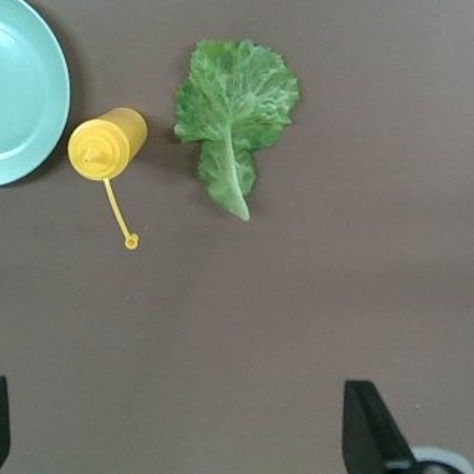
Pushing the yellow squeeze bottle @ (x=105, y=142) away from the green lettuce leaf @ (x=237, y=98): left or right, camera view? Format: JSON
=> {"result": "left"}
Turning the image 90 degrees clockwise, in which half would the yellow squeeze bottle @ (x=105, y=142) land, top or bottom? Format: JSON
=> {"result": "top"}
